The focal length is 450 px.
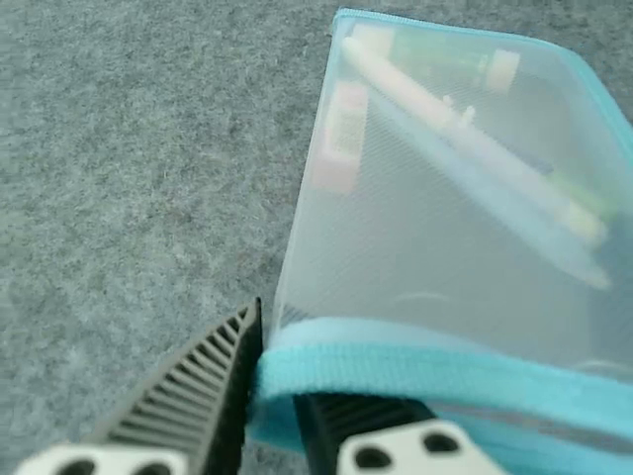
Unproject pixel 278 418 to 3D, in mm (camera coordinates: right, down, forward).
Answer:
(-8, 41, 102)

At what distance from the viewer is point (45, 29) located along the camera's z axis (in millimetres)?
253

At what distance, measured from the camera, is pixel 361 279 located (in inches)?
6.21

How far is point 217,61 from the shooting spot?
233mm

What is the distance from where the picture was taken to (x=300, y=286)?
156 mm

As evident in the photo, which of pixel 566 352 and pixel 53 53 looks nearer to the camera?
pixel 566 352

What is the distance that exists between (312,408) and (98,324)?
143mm

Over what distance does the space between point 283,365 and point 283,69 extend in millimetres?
179

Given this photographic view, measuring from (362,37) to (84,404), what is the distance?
0.20 m

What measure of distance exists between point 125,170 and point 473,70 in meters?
0.17

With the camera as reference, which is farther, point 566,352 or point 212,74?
point 212,74

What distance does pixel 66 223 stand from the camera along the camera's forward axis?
208 millimetres

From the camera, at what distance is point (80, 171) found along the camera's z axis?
217 mm

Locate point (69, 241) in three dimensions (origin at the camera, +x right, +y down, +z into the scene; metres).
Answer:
(-0.112, 0.001, 0.205)

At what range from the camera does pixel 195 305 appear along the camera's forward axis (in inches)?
7.47

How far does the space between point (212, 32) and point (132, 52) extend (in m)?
0.04

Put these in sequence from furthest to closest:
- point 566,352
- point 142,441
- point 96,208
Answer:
point 96,208, point 566,352, point 142,441

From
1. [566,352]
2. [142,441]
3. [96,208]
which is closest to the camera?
[142,441]

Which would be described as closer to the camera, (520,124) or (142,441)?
(142,441)

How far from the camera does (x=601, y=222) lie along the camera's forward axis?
6.74 inches

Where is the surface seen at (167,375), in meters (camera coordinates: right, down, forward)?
(-0.028, 0.026, 0.085)

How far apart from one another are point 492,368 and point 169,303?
0.463 ft

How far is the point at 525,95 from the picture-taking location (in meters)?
0.20
